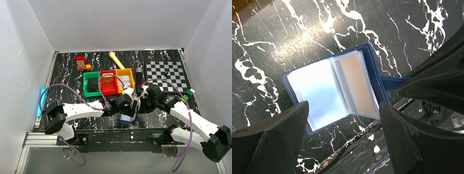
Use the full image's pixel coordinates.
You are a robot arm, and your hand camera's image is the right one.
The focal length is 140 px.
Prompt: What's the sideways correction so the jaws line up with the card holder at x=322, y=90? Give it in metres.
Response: left 0.032 metres

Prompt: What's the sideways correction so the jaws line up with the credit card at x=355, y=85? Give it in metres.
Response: right 0.016 metres

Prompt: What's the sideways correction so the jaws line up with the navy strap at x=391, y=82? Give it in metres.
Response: right 0.053 metres

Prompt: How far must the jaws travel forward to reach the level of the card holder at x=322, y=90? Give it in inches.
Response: 2.1 inches

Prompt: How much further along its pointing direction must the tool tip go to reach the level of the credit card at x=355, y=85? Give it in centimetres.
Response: 4.5 centimetres

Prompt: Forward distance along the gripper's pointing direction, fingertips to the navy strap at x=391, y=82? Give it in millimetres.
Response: 22 millimetres

